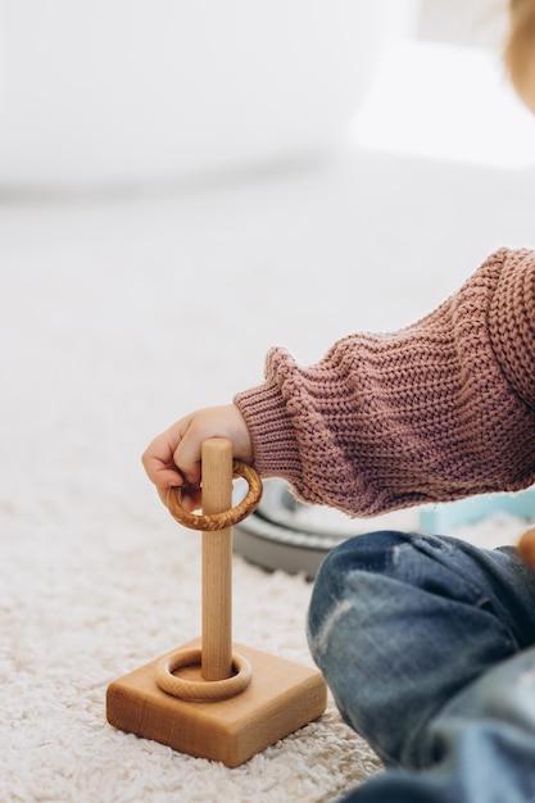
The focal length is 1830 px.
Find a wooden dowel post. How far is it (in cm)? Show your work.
Pixel: (217, 563)
Endpoints: (217, 438), (217, 679)
Apparent span = 679 - 438 = 241 px
True span ~ 15.4 cm
Depth = focal length * true span / apparent span = 1830 * 15.4 / 241 = 116.9 cm
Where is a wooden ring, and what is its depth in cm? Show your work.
Pixel: (200, 685)
Endpoints: (155, 674), (250, 680)
Apparent span = sqrt((250 - 155)**2 + (680 - 674)**2) = 95 px
True span ~ 6.0 cm
Depth = focal length * true span / apparent span = 1830 * 6.0 / 95 = 115.6 cm
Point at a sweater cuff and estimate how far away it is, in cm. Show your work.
Pixel: (270, 432)
Endpoints: (254, 388), (291, 482)
Apparent span = sqrt((291 - 254)**2 + (482 - 388)**2) = 101 px
True span ~ 6.4 cm
Depth = focal length * true span / apparent span = 1830 * 6.4 / 101 = 116.0 cm
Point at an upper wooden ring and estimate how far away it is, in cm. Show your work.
Pixel: (226, 515)
Endpoints: (176, 520), (261, 488)
Apparent span = sqrt((261 - 176)**2 + (520 - 488)**2) = 91 px
True span ~ 5.7 cm
Depth = focal length * true span / apparent span = 1830 * 5.7 / 91 = 114.6 cm
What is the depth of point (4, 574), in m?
1.413
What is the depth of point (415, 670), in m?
1.024
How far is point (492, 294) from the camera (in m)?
1.142
